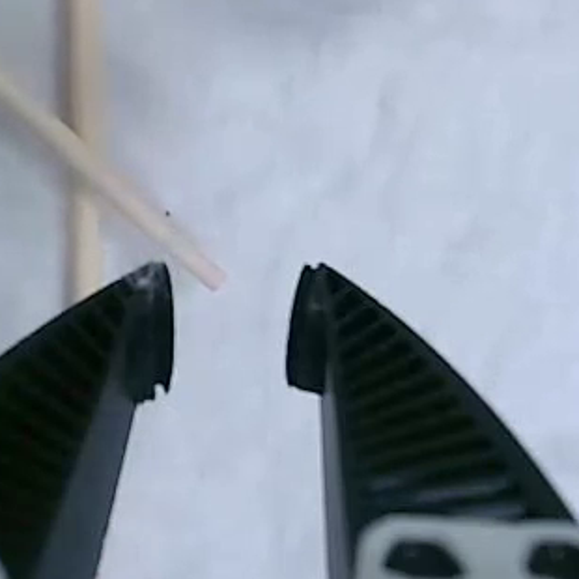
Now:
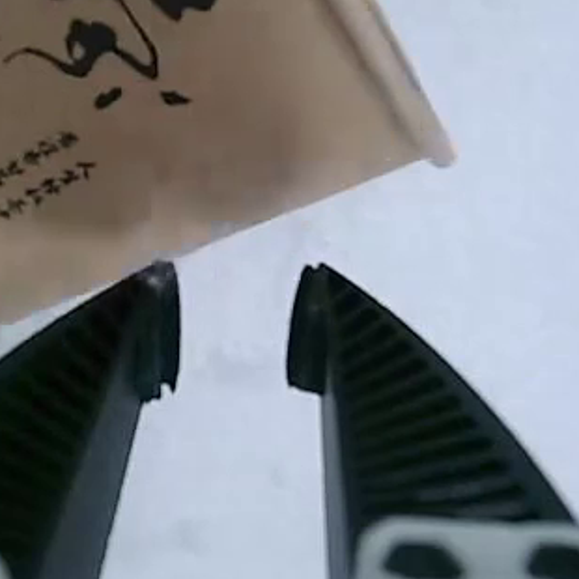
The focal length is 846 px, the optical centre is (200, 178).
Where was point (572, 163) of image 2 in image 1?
out of view
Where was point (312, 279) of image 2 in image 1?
on the gripper
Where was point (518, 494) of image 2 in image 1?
on the gripper
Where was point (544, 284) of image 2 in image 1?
out of view
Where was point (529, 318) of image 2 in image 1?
out of view
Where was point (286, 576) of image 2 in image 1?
out of view
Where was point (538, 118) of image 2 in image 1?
out of view
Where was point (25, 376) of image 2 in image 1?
on the gripper
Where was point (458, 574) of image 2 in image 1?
on the gripper
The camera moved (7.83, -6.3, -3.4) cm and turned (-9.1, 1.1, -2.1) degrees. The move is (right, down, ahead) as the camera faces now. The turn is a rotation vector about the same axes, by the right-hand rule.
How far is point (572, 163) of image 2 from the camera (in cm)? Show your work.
Same point in image 1: out of view, so can't triangulate
Depth ~ 19.8 cm
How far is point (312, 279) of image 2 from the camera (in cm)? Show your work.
Same point in image 1: it moves with the camera, so can't triangulate
Depth ~ 13.1 cm
